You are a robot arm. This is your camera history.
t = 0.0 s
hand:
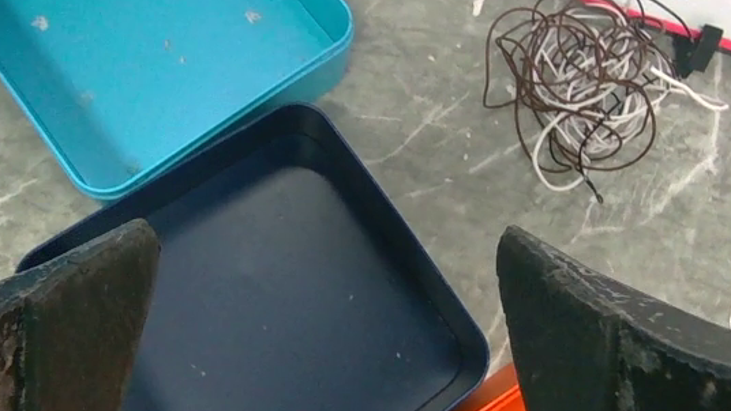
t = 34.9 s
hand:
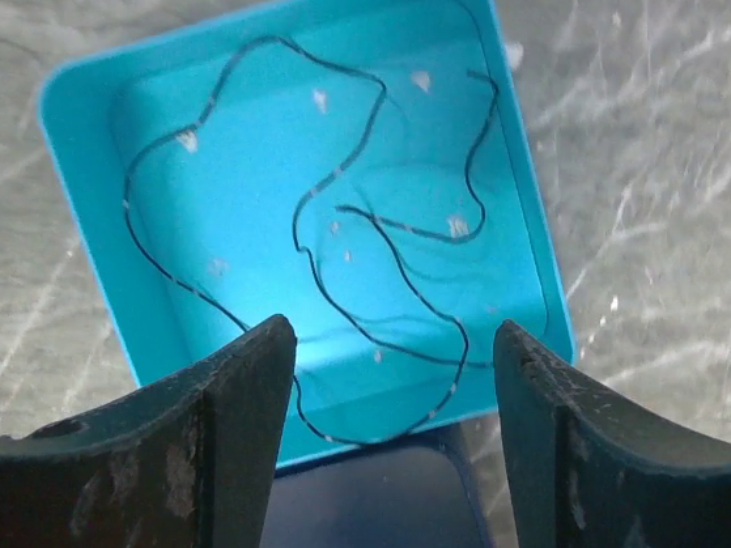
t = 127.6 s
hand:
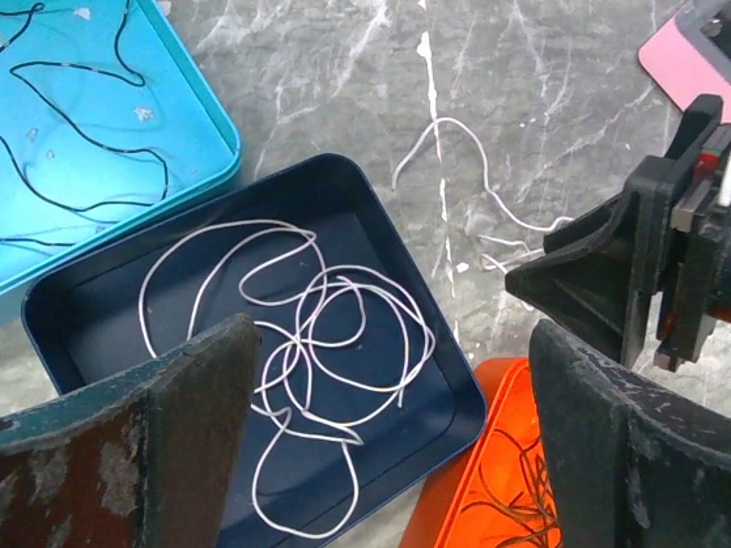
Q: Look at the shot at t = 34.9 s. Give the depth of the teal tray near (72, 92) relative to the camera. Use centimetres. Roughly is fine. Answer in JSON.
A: {"answer_cm": 23}
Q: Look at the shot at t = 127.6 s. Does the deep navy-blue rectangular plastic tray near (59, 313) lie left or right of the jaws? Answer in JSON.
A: {"answer": "left"}
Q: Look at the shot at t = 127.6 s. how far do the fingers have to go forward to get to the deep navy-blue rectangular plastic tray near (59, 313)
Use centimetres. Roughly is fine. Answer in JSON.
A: {"answer_cm": 9}
